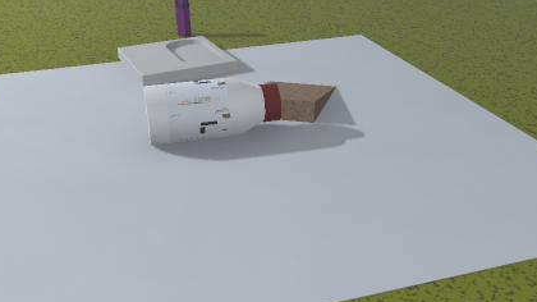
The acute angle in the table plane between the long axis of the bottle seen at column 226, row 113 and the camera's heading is 78°.
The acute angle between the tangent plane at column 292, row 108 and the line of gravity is 0°.
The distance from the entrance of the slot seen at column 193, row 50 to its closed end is 0.006 meters.
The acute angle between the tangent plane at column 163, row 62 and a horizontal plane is 0°.
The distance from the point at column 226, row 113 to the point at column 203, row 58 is 0.213 meters.
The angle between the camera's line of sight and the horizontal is 26°.
